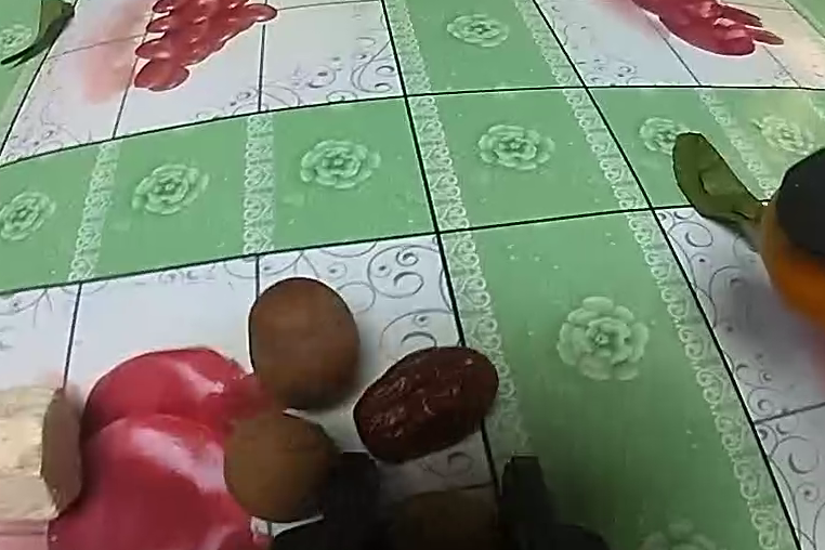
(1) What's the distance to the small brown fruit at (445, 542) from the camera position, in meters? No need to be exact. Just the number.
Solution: 0.11
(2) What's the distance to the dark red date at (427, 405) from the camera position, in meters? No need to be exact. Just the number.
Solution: 0.13
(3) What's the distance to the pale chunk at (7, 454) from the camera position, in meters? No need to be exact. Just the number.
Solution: 0.10
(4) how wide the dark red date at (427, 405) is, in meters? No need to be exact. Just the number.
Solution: 0.02
